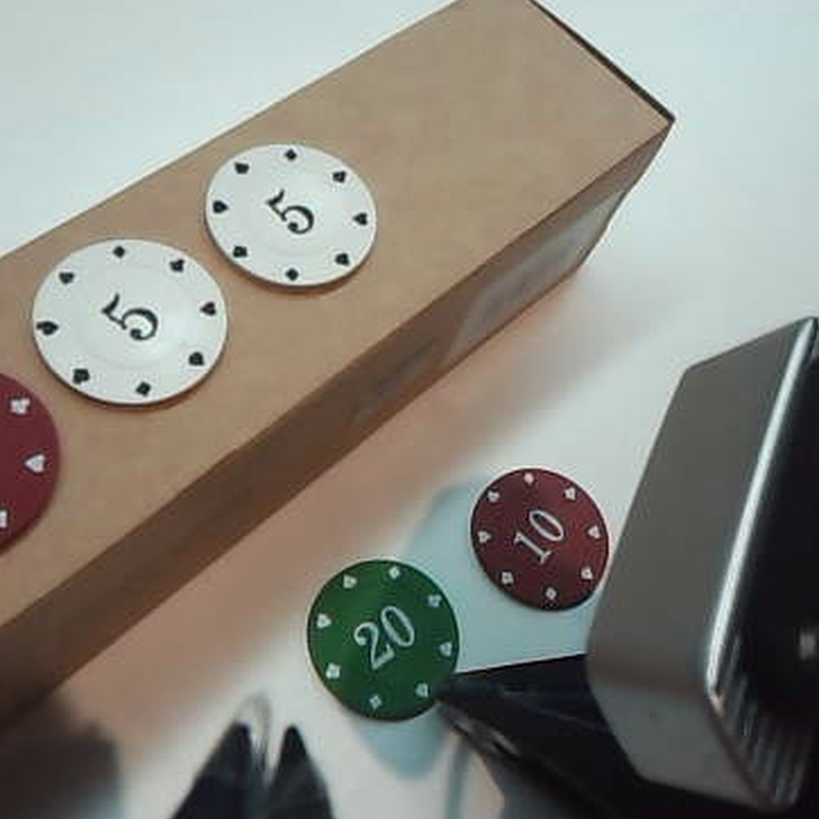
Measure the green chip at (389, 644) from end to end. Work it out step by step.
Real span: about 3.8 cm
Opposite edges: (327, 582), (437, 692)
Span in pixels = sqrt((437 - 327)^2 + (692 - 582)^2) = 156 px
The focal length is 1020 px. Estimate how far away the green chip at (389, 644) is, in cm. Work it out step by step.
Depth = focal length * real span / span in pixels = 1020 * 3.8 / 156 = 24.8 cm
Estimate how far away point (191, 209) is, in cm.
22.7
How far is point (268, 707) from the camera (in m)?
0.246
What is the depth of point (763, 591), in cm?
13.3
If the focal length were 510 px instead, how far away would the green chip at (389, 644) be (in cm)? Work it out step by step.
Depth = focal length * real span / span in pixels = 510 * 3.8 / 156 = 12.4 cm
